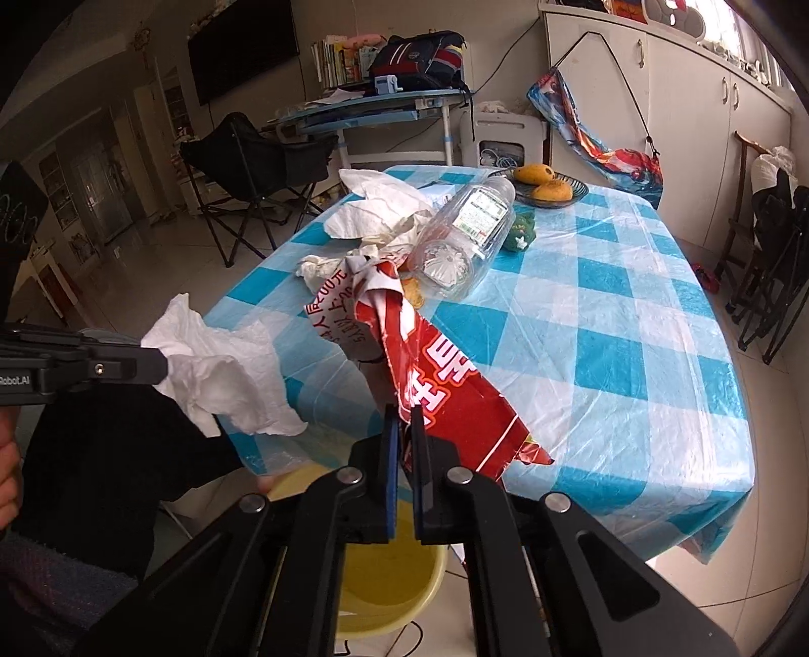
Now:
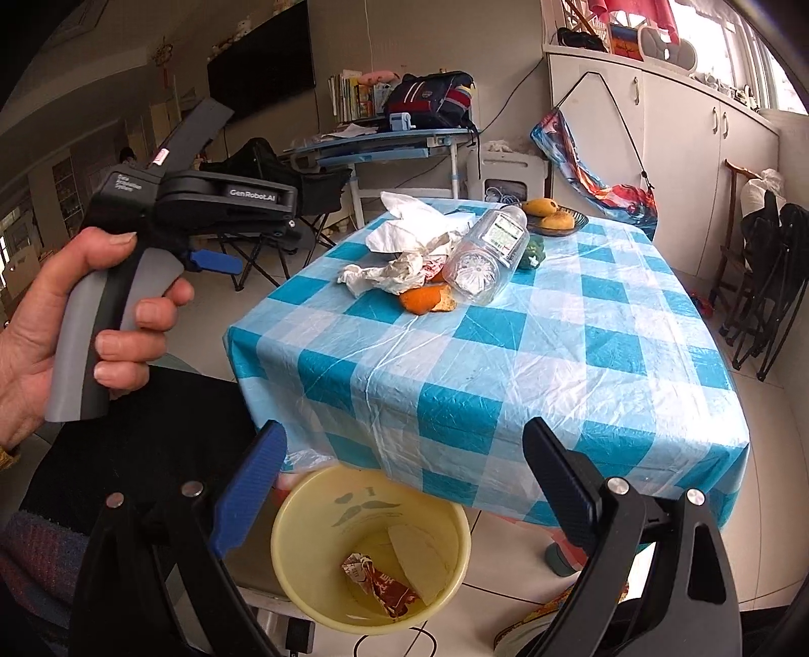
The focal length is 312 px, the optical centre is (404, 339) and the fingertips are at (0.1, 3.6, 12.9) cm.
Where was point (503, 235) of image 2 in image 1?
[480, 217]
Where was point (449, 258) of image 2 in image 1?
[413, 247]
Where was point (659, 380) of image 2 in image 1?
[661, 407]
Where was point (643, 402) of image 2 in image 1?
[638, 439]
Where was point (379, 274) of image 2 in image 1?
[334, 269]
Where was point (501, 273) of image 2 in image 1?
[476, 263]
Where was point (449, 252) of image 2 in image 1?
[413, 240]
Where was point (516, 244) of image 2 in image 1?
[496, 227]
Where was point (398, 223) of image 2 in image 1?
[361, 204]
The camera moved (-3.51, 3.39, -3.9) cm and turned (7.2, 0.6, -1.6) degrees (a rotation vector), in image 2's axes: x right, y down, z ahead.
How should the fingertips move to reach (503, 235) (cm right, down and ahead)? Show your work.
Match in image 1: (480, 217)
Lens distortion: small
Corrected for the turn = (480, 217) rotated by (-7.2, -0.6, 1.6) degrees = (476, 263)
Shift in y = 263 - 235 = 28 px
Pixels from centre = 263 - 339 = -76 px
Depth = (focal length * move down - pixels from centre * move ahead) / shift = (312 * 3.39 - (-76) * (-3.9)) / 28 = (1057.68 - 296.4) / 28 = 761.28 / 28 = 27.2 cm
Right of the camera ≈ 9.4 cm
Down from the camera ≈ -9.8 cm
From the fingertips = (right, down, depth) - fingertips = (9.4, -9.8, 27.2) - (0.1, 3.6, 12.9) = (9.3, -13.4, 14.3) cm
Would the fingertips close on that exact spot? no
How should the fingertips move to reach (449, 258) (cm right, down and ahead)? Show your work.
Match in image 1: (413, 247)
Lens distortion: small
Corrected for the turn = (413, 247) rotated by (-7.2, -0.6, 1.6) degrees = (411, 289)
Shift in x = 411 - 449 = -38 px
Pixels from centre = 411 - 404 = 7 px
Depth = (focal length * move right - pixels from centre * move ahead) / shift = (312 * (-3.51) - 7 * (-3.9)) / (-38) = (-1095.12 - (-27.3)) / (-38) = -1067.82 / (-38) = 28.1 cm
Right of the camera ≈ 4.2 cm
Down from the camera ≈ -7.6 cm
From the fingertips = (right, down, depth) - fingertips = (4.2, -7.6, 28.1) - (0.1, 3.6, 12.9) = (4.1, -11.2, 15.2) cm
Would the fingertips close on that exact spot? no
